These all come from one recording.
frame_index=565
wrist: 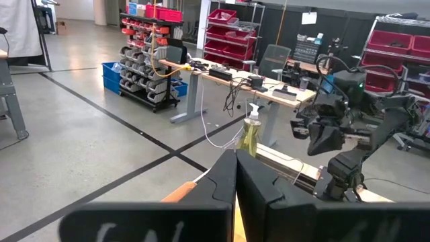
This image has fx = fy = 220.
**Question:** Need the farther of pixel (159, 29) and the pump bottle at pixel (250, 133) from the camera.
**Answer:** Pixel (159, 29) is further away.

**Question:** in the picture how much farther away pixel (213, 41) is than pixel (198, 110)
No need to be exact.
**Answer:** By about 2.1 m.

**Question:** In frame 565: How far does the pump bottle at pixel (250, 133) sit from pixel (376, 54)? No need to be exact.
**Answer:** That's roughly 4.2 m.

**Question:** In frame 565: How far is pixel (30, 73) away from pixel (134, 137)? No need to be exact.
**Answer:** About 2.9 m.

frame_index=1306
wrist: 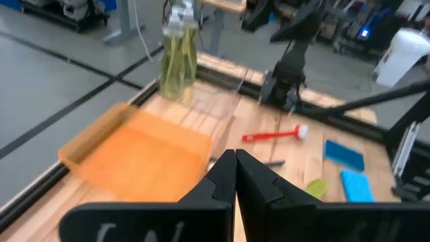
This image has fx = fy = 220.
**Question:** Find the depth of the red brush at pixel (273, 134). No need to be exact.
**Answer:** 0.6 m, roughly.

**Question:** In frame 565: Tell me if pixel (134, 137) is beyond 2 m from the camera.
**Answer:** yes

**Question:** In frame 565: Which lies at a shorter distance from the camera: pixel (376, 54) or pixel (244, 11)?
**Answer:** Pixel (376, 54) is nearer.

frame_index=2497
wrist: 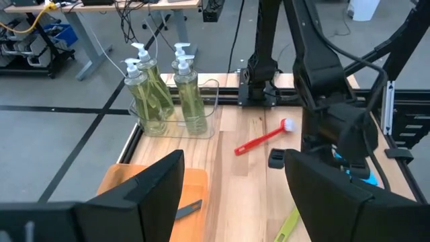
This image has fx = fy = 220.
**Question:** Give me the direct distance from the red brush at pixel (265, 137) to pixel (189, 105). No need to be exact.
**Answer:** It comes to 0.2 m.

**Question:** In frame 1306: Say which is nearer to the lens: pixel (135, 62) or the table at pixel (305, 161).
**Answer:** Closer: the table at pixel (305, 161)

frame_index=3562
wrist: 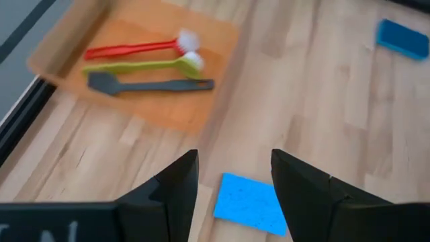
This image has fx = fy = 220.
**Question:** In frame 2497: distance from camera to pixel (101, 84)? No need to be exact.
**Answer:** The camera is 2.4 m from pixel (101, 84).

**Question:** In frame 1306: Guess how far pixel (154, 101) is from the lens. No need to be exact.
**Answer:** It's roughly 0.6 m from the lens.

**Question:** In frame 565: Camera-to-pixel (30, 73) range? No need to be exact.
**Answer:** 3.8 m or so.

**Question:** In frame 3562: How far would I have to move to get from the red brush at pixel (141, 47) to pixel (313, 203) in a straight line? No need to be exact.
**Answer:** approx 0.4 m

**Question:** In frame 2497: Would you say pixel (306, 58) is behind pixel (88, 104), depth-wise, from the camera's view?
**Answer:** no

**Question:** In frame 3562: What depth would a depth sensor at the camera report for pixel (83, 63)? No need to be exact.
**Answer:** Maybe 0.4 m.

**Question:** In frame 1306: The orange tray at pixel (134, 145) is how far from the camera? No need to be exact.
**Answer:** I'd estimate 0.5 m.

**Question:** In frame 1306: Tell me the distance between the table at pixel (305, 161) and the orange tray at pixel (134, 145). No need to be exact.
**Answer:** roughly 0.4 m

